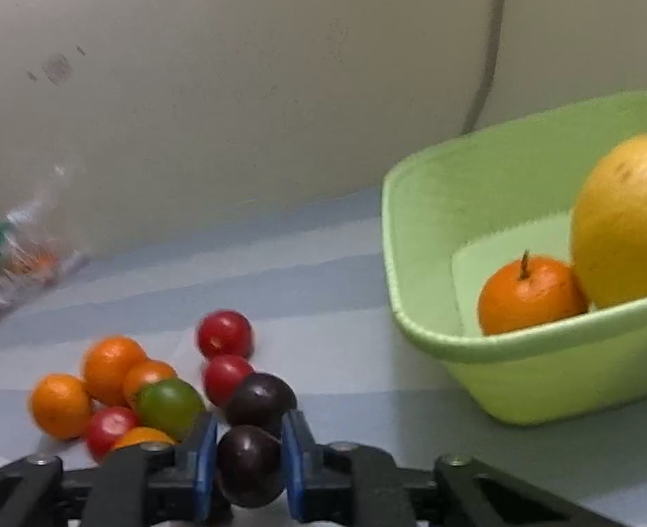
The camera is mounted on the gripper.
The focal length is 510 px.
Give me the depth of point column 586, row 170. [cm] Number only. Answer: 27.8
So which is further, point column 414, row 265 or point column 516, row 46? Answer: point column 516, row 46
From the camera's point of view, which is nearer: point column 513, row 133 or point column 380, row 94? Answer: point column 513, row 133
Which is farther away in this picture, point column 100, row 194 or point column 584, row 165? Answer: point column 100, row 194
